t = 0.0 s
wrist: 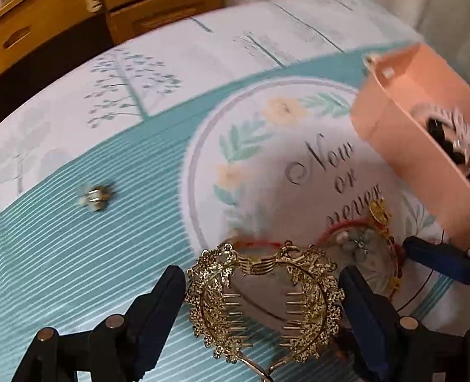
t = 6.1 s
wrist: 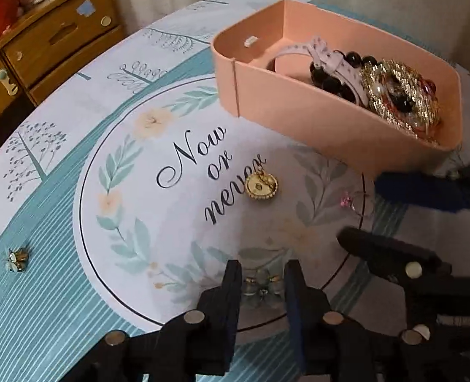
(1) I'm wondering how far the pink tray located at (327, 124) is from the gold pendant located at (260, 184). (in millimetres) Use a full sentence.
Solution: The gold pendant located at (260, 184) and the pink tray located at (327, 124) sit about 52 millimeters from each other.
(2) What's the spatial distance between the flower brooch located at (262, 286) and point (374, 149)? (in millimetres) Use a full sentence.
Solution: The flower brooch located at (262, 286) and point (374, 149) sit about 97 millimeters from each other.
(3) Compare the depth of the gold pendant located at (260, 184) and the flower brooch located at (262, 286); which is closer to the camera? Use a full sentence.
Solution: Measured from the camera, the closer of the gold pendant located at (260, 184) and the flower brooch located at (262, 286) is the flower brooch.
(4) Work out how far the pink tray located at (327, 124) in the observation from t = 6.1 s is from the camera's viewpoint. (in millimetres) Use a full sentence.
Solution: The camera depth at the pink tray located at (327, 124) in the observation from t = 6.1 s is 140 millimeters.
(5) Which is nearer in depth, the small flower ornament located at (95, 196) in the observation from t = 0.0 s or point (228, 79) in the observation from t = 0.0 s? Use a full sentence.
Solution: Checking the small flower ornament located at (95, 196) in the observation from t = 0.0 s against point (228, 79) in the observation from t = 0.0 s, the one with less depth is the small flower ornament located at (95, 196) in the observation from t = 0.0 s.
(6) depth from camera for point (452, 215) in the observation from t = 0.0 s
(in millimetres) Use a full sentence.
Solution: Point (452, 215) in the observation from t = 0.0 s is at a depth of 136 millimeters.
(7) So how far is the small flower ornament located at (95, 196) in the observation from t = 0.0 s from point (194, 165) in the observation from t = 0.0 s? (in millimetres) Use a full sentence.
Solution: Measured in 3D, the distance from the small flower ornament located at (95, 196) in the observation from t = 0.0 s to point (194, 165) in the observation from t = 0.0 s is 69 millimeters.
